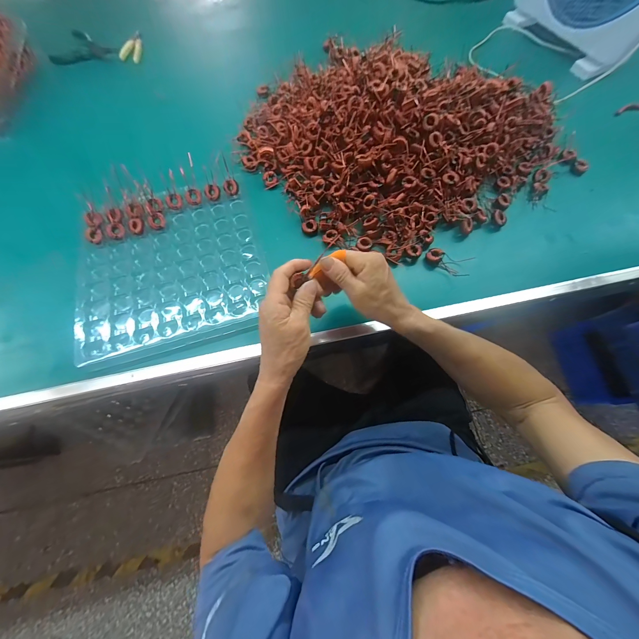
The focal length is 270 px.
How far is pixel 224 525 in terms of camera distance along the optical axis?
0.289 metres

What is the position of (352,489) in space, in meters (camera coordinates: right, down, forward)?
(0.043, 0.220, 0.350)

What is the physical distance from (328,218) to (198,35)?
2.229 ft

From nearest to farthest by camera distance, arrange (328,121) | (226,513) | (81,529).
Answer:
(226,513), (328,121), (81,529)

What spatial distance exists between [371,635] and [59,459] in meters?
1.256

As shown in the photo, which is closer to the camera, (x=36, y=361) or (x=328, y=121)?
(x=36, y=361)

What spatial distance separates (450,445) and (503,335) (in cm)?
97.3

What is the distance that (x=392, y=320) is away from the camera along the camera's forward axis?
0.317 metres

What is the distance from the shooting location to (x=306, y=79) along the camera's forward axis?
0.527 meters

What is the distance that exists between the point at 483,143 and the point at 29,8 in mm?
1054

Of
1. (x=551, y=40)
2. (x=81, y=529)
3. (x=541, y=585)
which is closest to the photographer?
(x=541, y=585)

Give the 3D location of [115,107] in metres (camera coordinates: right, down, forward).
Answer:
(-0.431, -0.448, 0.571)

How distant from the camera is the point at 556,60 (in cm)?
63.1

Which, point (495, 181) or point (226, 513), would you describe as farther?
point (495, 181)

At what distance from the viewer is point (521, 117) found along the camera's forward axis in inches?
18.63

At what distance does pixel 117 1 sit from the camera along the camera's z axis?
687 millimetres

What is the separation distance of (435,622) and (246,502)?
208 millimetres

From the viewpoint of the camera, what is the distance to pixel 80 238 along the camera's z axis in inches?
17.78

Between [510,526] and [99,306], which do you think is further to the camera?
[99,306]

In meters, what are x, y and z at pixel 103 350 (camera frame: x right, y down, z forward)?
(-0.305, 0.043, 0.382)

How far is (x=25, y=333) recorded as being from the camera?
39.9 cm

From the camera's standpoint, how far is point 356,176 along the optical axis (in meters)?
0.450

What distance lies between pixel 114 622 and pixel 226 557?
986 millimetres
